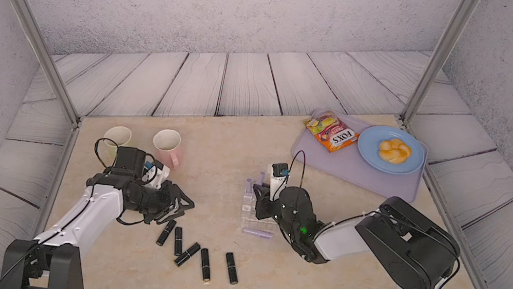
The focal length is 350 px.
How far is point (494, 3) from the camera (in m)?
0.877
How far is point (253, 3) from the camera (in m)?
0.960
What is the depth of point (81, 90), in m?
1.181
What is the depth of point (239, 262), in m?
0.904
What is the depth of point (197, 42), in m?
1.053
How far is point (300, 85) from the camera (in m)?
1.163
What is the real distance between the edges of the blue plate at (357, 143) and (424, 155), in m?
0.203
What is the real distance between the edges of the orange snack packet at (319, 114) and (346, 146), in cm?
14.1
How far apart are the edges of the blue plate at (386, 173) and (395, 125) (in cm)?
19.7
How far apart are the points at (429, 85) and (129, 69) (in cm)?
96.2
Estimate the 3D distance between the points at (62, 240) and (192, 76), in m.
0.759
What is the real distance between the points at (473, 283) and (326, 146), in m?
0.513
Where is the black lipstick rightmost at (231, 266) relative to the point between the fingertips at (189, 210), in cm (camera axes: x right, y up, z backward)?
10.5, -14.3, -1.8
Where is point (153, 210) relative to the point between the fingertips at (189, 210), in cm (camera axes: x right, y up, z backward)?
-7.2, 1.6, 9.0
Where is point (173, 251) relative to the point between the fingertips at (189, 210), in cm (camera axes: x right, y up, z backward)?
-4.6, -11.8, -5.1
